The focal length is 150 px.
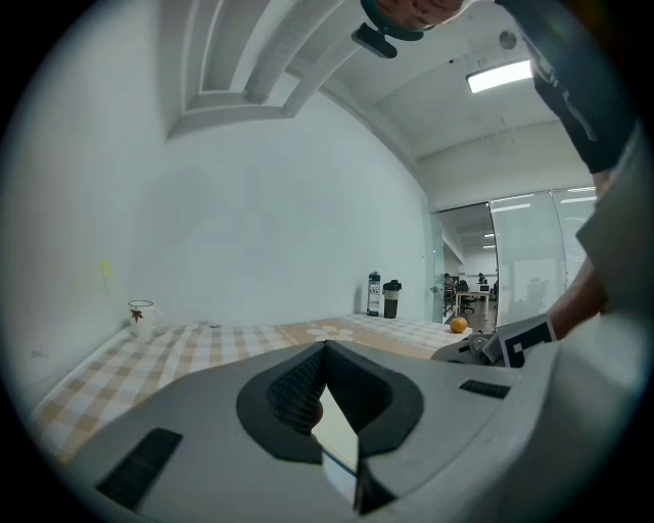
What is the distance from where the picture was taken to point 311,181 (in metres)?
0.765

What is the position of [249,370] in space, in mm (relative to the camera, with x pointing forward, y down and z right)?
(61, 53, -38)

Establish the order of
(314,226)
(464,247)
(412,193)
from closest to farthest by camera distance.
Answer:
(314,226) < (412,193) < (464,247)

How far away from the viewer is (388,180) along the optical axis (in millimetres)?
1335

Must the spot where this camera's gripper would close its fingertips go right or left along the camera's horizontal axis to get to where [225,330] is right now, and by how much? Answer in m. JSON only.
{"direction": "left", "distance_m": 0.358}

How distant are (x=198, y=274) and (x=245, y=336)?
27.1 cm

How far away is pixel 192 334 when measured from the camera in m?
0.351

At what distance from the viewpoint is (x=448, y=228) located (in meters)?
2.911

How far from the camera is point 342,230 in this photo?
88.5 centimetres

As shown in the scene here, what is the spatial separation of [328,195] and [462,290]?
14.686ft

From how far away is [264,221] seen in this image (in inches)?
23.80

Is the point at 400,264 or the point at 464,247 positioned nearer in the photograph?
the point at 400,264

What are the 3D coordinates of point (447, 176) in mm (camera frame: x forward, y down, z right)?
(2132, -1525, 2135)

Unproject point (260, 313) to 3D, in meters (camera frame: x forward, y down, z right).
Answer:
(0.570, 0.208, -0.269)

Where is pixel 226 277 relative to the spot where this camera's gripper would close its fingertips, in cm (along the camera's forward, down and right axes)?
(39.4, 0.5, -37.8)

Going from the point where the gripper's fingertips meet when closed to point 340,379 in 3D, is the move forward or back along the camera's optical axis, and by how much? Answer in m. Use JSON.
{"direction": "back", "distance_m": 0.031}

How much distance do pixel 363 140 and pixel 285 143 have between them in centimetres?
84.1

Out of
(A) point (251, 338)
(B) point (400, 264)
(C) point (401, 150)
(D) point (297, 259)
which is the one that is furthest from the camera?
(C) point (401, 150)

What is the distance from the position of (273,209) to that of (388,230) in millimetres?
963

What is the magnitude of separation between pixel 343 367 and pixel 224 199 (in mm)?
661

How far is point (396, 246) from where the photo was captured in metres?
1.303

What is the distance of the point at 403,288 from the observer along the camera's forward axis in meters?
1.340

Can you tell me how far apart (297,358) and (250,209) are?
2.078 ft

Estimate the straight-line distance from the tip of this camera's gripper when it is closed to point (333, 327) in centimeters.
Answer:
56.5

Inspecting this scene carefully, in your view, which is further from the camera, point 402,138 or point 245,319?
point 402,138

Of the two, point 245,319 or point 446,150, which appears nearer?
point 245,319

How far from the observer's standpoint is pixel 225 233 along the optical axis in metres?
0.508
